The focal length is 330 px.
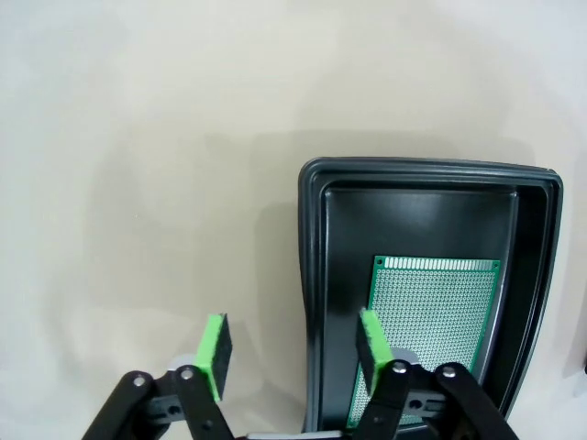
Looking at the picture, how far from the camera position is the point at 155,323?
6.82 inches

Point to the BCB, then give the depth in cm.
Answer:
(431, 320), 17.7 cm

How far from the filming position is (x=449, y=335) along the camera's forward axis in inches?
7.05

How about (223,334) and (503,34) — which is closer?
(223,334)

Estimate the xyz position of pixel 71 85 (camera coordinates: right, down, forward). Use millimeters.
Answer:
(-128, -80, 148)

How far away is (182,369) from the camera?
0.094 metres

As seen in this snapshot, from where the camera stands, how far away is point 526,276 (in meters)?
0.156

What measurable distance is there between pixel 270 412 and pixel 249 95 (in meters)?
0.185

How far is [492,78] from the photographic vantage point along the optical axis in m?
0.156

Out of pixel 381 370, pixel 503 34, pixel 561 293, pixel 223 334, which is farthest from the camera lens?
pixel 561 293

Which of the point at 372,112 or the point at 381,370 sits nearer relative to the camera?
the point at 381,370

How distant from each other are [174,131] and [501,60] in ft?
0.631

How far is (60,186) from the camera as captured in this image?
158 millimetres

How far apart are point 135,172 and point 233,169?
53 mm

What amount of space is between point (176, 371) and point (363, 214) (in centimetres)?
11.4

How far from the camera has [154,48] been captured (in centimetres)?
14.8

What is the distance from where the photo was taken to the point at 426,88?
15.7 cm

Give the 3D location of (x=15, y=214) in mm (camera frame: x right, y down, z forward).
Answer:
(-180, -6, 159)
